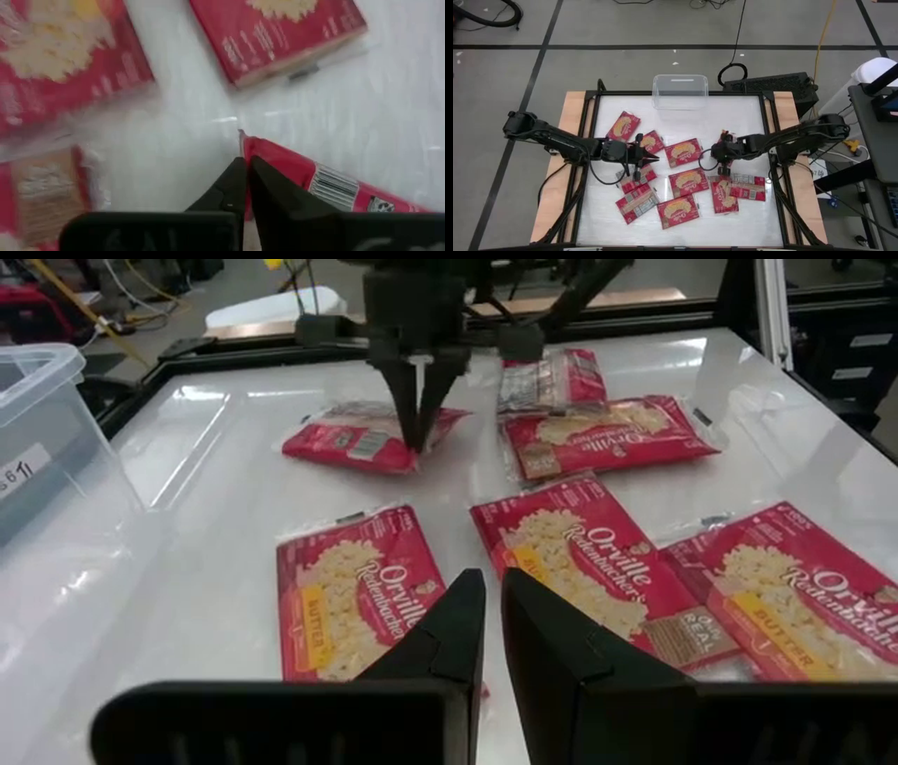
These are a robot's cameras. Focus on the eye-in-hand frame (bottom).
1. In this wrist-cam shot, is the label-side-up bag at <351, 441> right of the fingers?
No
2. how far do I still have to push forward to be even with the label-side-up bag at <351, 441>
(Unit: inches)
12.3 inches
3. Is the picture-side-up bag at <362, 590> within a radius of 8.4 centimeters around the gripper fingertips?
No
